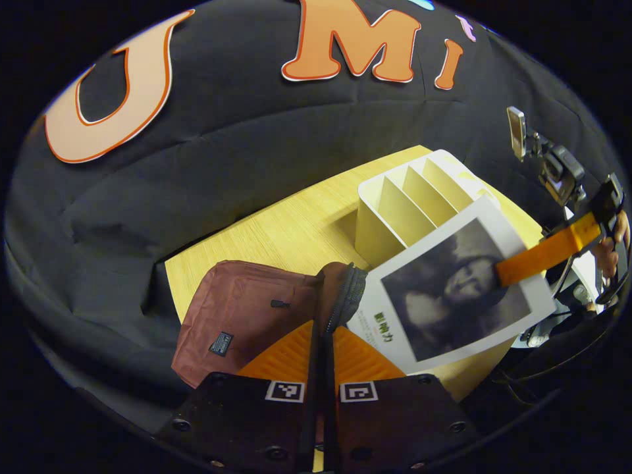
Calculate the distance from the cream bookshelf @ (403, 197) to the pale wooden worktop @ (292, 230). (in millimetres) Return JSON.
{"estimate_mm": 303}
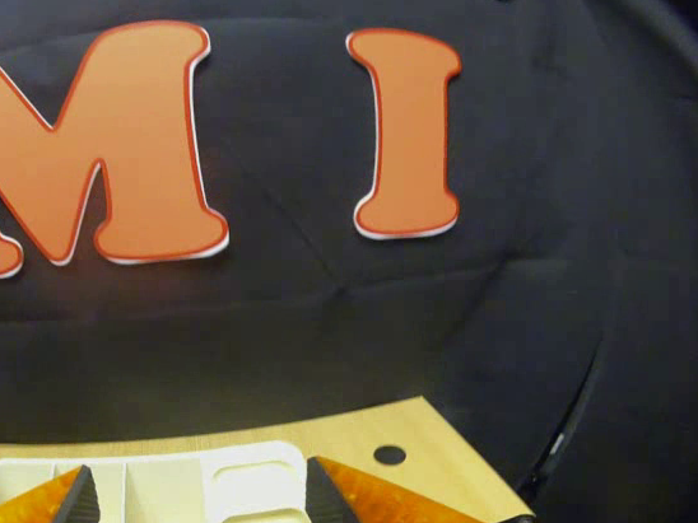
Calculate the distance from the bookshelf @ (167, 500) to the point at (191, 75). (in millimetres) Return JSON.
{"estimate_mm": 514}
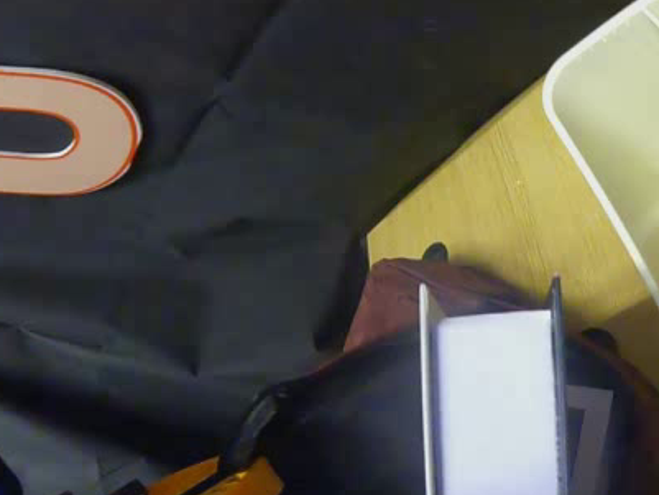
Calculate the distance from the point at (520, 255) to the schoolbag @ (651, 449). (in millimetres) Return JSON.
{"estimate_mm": 288}
